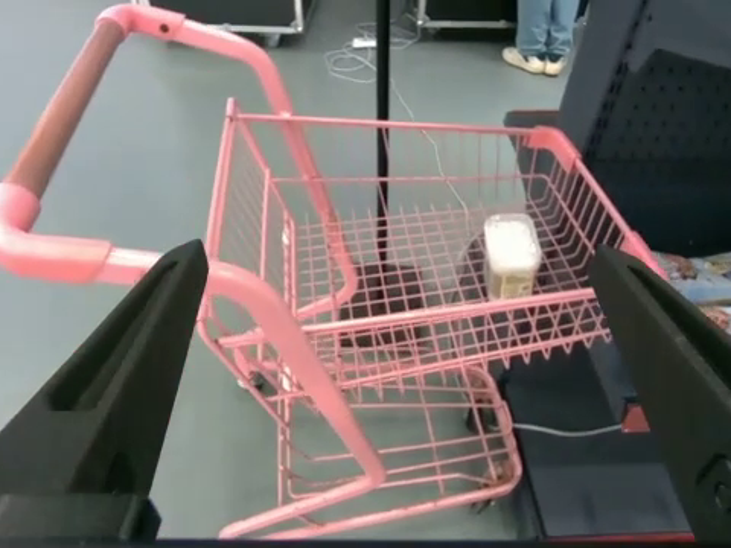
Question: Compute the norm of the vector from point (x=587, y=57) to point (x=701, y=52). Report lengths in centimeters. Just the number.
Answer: 22.1

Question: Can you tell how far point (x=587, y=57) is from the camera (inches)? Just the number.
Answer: 27.6

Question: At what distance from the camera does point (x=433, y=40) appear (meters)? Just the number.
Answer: 2.575

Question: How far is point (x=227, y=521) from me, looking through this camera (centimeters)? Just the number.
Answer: 105.5

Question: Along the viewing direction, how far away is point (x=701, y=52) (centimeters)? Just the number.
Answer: 49.6

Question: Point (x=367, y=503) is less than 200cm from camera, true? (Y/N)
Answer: Y

